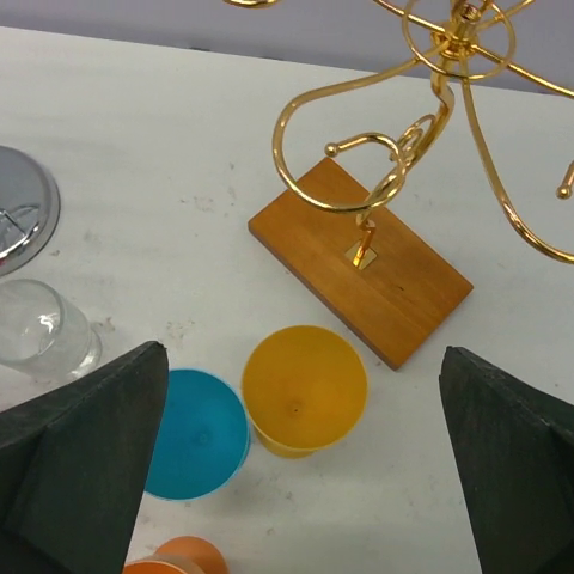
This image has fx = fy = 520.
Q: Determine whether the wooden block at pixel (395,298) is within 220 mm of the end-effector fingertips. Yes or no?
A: No
